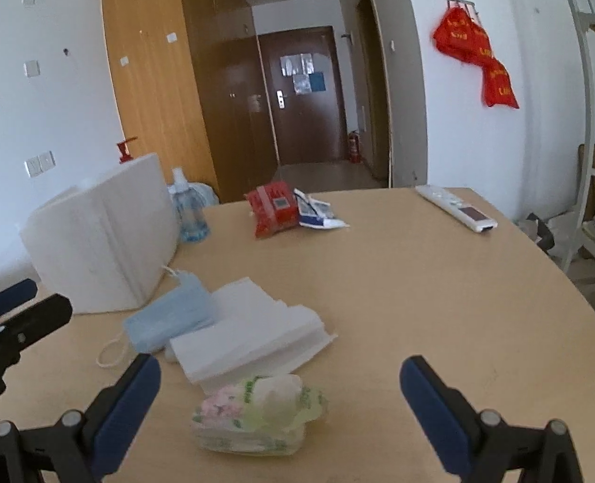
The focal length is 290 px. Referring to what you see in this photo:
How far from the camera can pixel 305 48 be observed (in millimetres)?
3282

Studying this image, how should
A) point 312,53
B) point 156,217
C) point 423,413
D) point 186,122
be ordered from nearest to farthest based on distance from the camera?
point 423,413 → point 156,217 → point 186,122 → point 312,53

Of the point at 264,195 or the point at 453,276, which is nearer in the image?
the point at 453,276

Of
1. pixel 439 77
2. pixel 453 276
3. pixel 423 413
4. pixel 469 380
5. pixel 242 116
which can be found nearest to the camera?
pixel 423 413

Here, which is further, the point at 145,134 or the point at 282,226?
the point at 145,134

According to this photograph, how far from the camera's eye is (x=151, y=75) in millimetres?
1394

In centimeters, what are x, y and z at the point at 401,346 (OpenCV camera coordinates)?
(8.9, 8.6, 22.0)

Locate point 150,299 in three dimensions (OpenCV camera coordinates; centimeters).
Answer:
(-18.5, 7.0, 32.4)

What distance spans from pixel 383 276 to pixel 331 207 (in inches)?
8.87

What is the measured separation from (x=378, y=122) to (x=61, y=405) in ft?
10.018

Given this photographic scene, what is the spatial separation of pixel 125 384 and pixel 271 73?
4.152m

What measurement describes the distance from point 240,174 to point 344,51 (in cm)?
256.0

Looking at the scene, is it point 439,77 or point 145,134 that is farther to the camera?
point 145,134

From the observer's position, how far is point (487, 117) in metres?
1.291

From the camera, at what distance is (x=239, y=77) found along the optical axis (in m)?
2.321

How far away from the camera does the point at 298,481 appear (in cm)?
13.0

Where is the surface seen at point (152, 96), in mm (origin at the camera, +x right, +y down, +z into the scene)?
(-870, -931, 1460)

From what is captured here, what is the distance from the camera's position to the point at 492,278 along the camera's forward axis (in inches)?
11.01

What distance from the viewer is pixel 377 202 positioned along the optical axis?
19.98 inches

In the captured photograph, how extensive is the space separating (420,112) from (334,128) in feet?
8.224

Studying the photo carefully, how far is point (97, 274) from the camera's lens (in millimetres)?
280

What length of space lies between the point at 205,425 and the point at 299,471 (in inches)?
2.65

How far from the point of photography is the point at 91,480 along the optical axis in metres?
0.033
